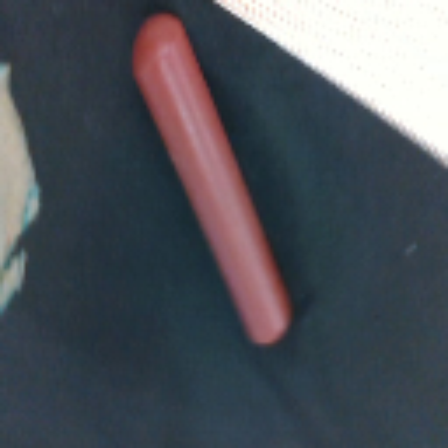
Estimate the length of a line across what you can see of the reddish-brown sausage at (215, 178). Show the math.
Real size: about 1.9 cm
Opposite edges: (187, 189), (239, 169)
Size in pixels = sqrt((239 - 187)^2 + (189 - 169)^2) = 56 px
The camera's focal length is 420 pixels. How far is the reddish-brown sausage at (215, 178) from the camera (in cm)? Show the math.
Depth = focal length * real size / size in pixels = 420 * 1.9 / 56 = 14.2 cm
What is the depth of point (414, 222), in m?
0.156
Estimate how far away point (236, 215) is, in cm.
14.8
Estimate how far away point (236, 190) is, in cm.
14.7
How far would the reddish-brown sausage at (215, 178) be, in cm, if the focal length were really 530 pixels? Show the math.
Depth = focal length * real size / size in pixels = 530 * 1.9 / 56 = 18.0 cm
